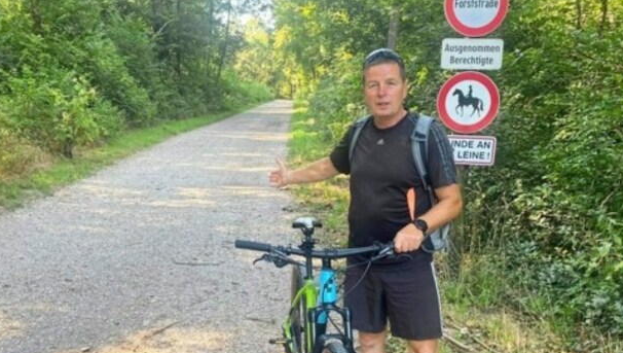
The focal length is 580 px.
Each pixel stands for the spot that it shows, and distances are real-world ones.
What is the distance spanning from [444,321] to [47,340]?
10.3 ft

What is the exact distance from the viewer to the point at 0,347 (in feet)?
13.8

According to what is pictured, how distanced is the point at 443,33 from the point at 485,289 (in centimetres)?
360

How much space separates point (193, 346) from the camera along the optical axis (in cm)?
443

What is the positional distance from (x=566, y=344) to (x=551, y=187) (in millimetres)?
1896

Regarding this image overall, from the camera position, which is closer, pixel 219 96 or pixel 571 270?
pixel 571 270

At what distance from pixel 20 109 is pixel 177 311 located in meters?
9.14

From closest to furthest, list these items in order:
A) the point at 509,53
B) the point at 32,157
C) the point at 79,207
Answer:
the point at 509,53 < the point at 79,207 < the point at 32,157

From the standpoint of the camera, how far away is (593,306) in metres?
4.33

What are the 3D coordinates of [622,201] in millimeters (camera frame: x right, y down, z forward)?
(2690, 217, 5103)

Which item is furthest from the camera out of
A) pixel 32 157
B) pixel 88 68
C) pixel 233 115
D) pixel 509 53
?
pixel 233 115

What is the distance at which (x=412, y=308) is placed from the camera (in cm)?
276

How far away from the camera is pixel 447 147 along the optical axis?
2701mm

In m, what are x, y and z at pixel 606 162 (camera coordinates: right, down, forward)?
(2.63, -0.13, 5.28)

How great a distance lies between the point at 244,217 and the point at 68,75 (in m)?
9.08

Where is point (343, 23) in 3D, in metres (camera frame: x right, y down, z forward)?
(0.70, -3.36, 12.85)

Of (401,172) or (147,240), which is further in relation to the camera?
(147,240)

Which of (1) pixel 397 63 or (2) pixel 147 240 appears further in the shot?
(2) pixel 147 240

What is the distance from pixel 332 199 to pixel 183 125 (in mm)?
15845

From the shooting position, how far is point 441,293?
5213 millimetres

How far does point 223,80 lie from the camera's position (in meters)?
37.9

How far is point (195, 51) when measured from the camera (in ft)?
99.2

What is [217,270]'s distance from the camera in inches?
247
